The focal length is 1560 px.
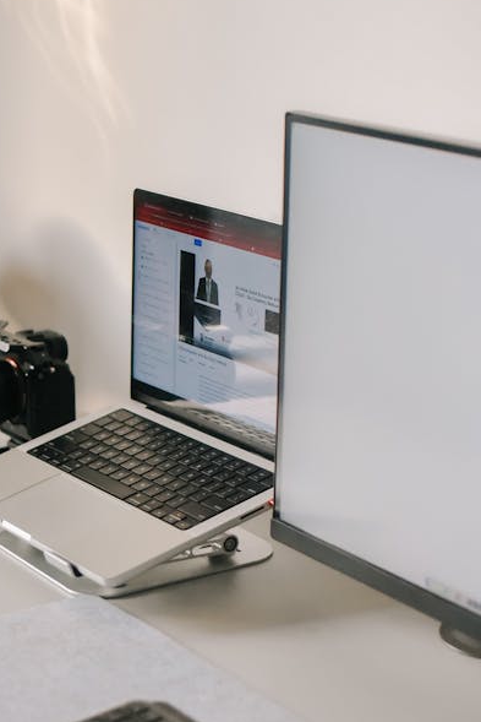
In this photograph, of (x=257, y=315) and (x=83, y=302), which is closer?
(x=257, y=315)

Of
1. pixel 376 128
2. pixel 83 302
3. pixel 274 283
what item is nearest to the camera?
pixel 376 128

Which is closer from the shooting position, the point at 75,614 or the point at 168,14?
the point at 75,614

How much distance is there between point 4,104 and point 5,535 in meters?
0.71

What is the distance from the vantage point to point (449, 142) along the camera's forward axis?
1110mm

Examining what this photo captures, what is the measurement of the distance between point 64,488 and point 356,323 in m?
0.37

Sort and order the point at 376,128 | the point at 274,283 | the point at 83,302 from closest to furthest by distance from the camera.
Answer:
the point at 376,128, the point at 274,283, the point at 83,302

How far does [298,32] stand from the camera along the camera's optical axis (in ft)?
5.00

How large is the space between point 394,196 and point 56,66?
0.80 meters

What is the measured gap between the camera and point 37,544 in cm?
136

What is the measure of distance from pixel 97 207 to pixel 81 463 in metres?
0.45

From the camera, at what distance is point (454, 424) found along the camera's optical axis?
1167 millimetres

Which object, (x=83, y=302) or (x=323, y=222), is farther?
(x=83, y=302)

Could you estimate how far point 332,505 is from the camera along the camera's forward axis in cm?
130

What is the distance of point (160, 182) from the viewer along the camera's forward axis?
1738 millimetres

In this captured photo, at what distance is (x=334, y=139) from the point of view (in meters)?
1.21

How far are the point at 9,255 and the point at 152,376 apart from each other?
475 mm

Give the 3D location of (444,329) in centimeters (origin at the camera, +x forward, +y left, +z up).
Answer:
(116, -15, 2)

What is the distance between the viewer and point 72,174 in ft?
6.14

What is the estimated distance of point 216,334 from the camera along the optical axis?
1.52m

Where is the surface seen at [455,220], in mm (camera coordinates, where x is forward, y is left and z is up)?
(1126, -155, 102)

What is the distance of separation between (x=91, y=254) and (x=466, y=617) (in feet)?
2.69

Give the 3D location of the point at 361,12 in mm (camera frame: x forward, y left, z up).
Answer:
(1448, -113, 325)
